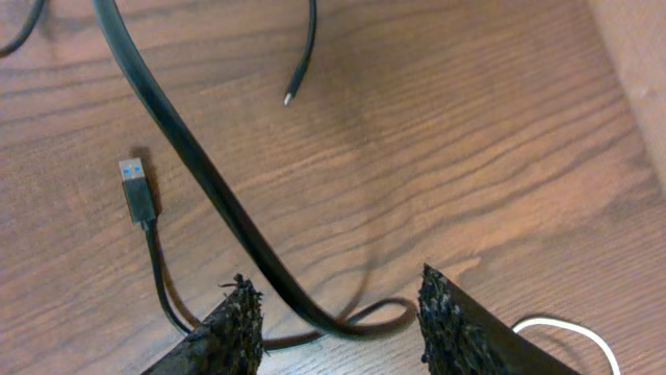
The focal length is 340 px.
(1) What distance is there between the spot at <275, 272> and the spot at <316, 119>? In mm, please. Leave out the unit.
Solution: 108
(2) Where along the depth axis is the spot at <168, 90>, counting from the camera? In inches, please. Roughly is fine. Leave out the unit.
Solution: 9
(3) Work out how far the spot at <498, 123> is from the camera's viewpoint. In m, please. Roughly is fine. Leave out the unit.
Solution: 0.25
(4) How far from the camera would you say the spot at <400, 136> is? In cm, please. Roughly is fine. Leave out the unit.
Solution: 24
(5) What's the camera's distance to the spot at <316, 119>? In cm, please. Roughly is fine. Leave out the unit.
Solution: 23
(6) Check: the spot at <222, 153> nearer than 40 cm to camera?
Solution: Yes
